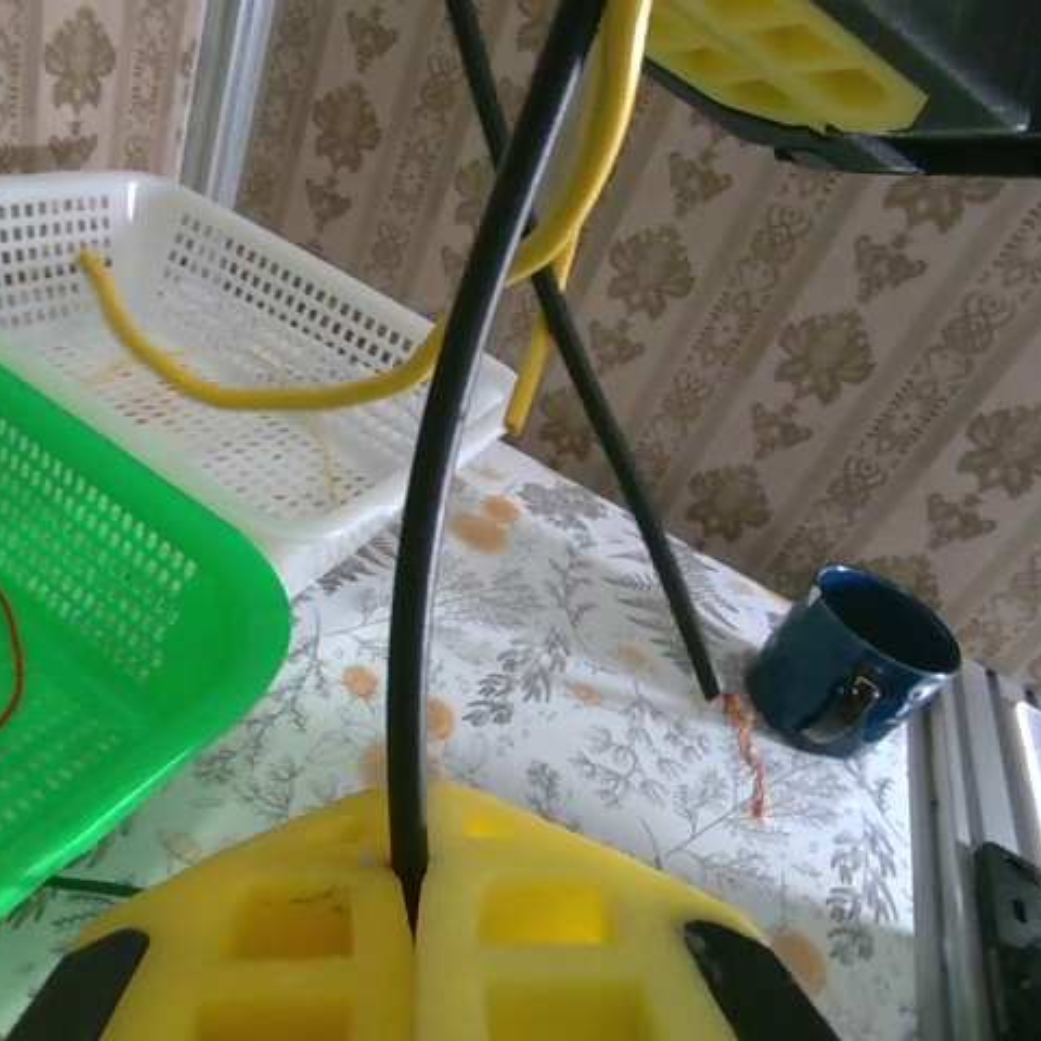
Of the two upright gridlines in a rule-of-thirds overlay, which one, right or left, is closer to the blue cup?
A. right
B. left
A
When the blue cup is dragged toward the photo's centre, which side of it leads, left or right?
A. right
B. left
B
